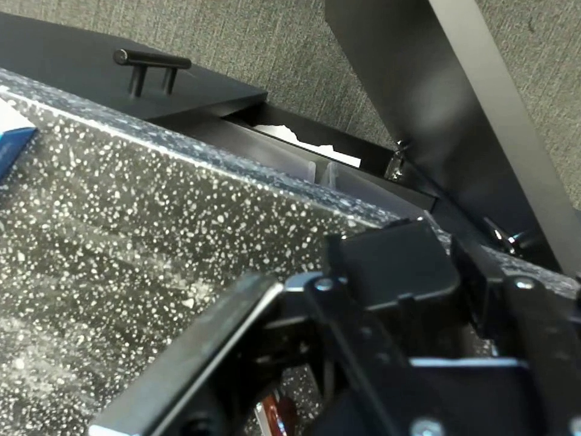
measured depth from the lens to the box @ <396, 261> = 5.5 inches
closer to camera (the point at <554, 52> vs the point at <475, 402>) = the point at <475, 402>
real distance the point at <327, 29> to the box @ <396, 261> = 36.3 inches
